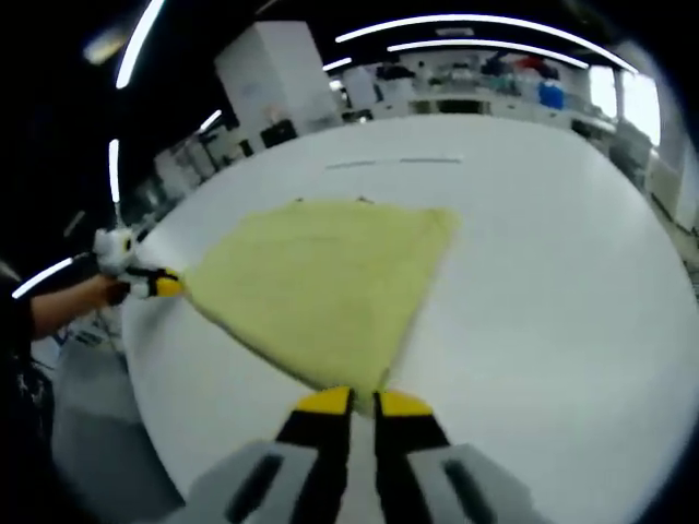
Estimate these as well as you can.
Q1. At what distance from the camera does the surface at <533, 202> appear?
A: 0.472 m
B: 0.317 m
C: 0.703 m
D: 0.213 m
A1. D

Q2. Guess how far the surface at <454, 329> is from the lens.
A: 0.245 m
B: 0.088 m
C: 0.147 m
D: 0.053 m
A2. C

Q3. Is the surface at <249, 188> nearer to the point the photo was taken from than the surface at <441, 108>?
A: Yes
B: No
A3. A

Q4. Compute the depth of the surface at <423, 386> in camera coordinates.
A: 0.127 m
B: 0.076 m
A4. A

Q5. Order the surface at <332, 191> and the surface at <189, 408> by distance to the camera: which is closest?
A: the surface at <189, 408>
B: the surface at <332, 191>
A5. A

